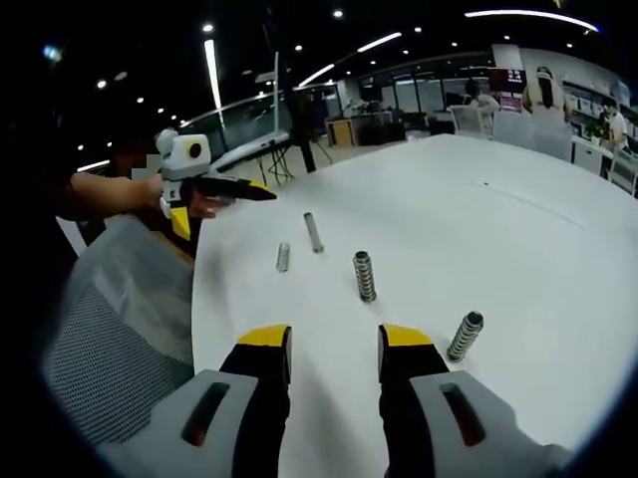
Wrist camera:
How far is it from the surface at (313, 349) over to the surface at (374, 197)? In millimeters, please. Digits only.
325
how far away is the surface at (373, 76) from the camera in this shot
In millimeters, please. Digits only.
4643
please estimate depth for the surface at (284, 290)
In millimeters, please. Digits only.
248
Seen from the camera, which is farther off, the surface at (374, 197) or the surface at (313, 349)?
surface at (374, 197)
How far is the surface at (373, 76) to the surface at (393, 340)? In millimeters, please. Digits only.
6573
Does the surface at (393, 340) sit beyond the 40mm mark from the camera? Reply YES or NO.
YES
